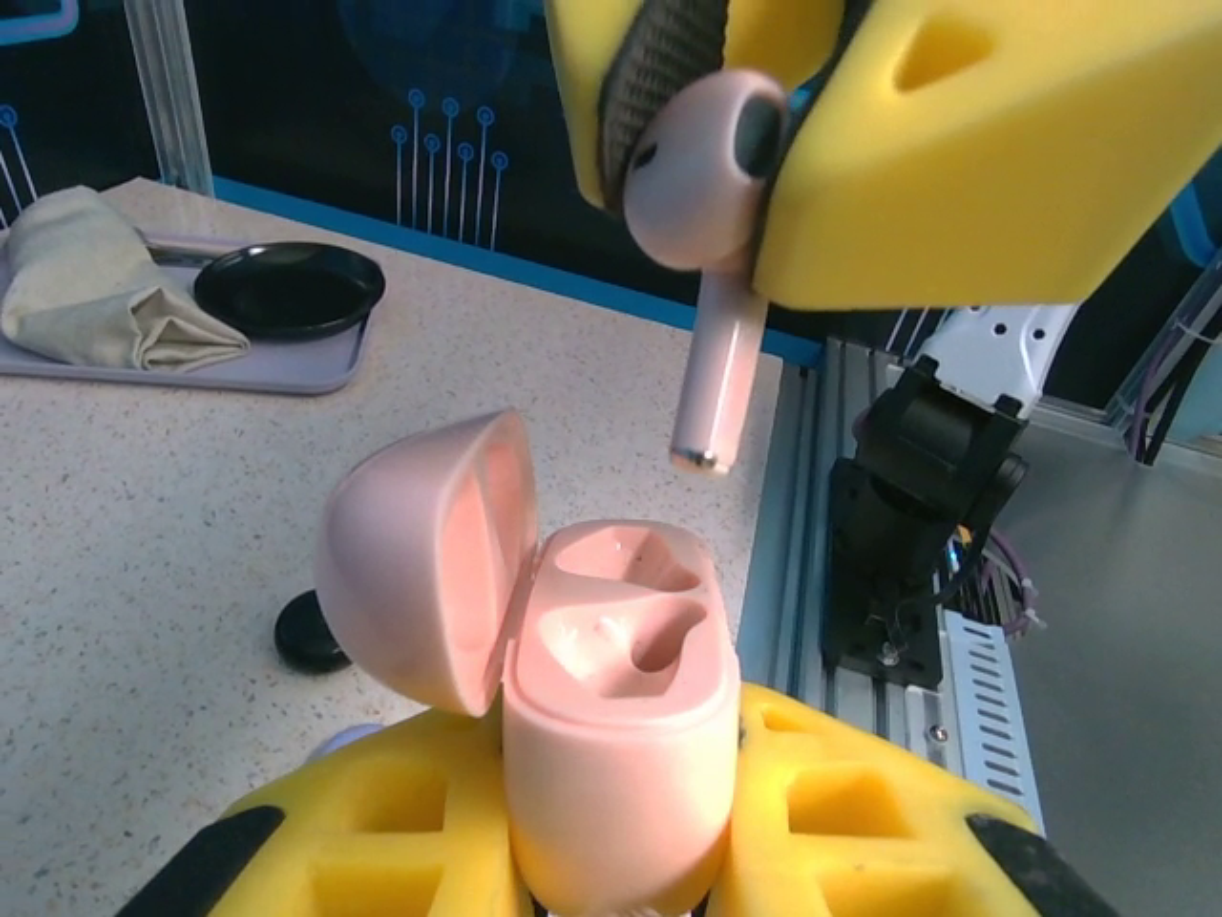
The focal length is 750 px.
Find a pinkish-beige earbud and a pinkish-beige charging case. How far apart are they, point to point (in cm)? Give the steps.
Pinkish-beige earbud: pixel (701, 163), depth ~ 5.5 cm
Pinkish-beige charging case: pixel (600, 631), depth ~ 6.8 cm
Difference in the image plane ~ 3.8 cm
Depth difference = 6.8 - 5.5 = 1.3 cm
Total distance = sqrt(difference in the image plane**2 + depth difference**2) = sqrt(3.8**2 + 1.3**2) = 4.0 cm
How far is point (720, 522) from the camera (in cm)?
51.6
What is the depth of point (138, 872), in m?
0.30
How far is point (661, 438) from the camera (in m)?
0.58
